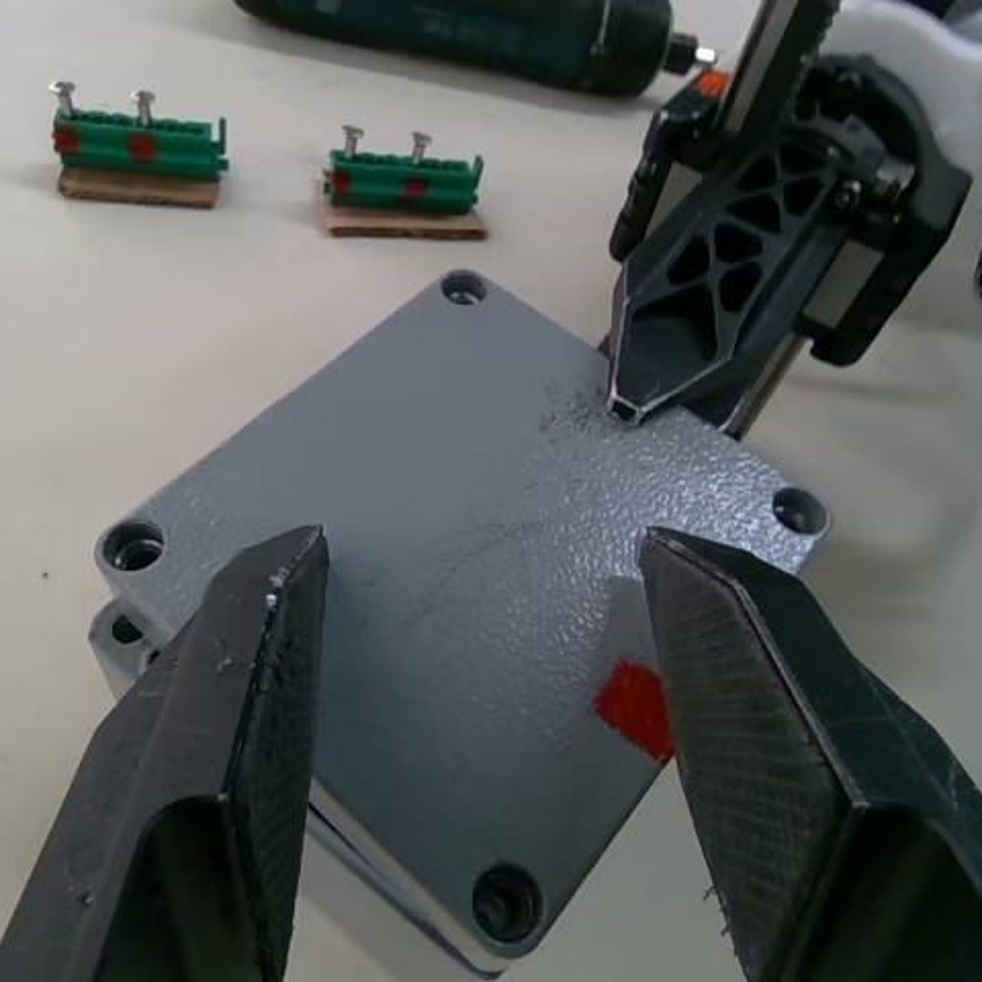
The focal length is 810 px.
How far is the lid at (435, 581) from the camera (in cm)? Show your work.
Physical size ≈ 6.9 cm
Edge pixels: (232, 437), (668, 748)
Size in pixels = √((668 - 232)² + (748 - 437)²) = 536 px
Distance from the camera = focal length × physical size / size in pixels = 810 × 6.9 / 536 = 10.4 cm
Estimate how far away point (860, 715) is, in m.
0.062
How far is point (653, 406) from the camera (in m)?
0.121
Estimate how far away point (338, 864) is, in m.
0.105
